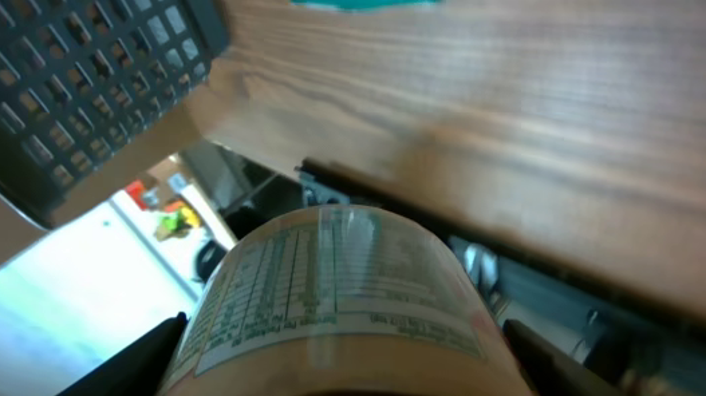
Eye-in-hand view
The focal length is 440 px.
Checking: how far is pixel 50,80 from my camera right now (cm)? Somewhere near 37.5 centimeters.
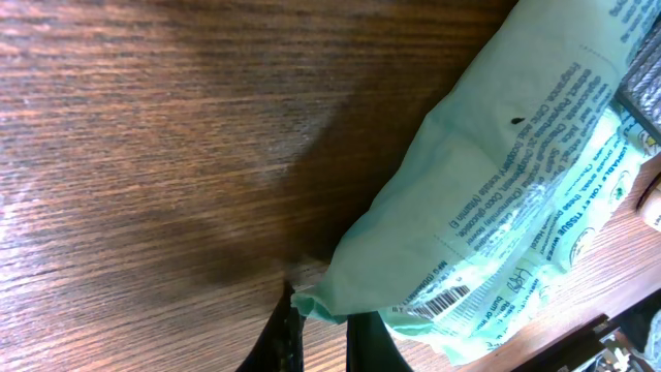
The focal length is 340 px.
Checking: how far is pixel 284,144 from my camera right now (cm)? Somewhere near 6.8 centimeters.
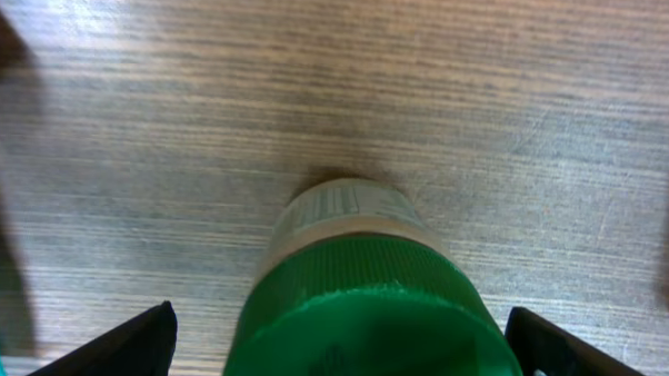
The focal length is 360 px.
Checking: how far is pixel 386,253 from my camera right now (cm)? Somewhere near 7.8 centimeters.
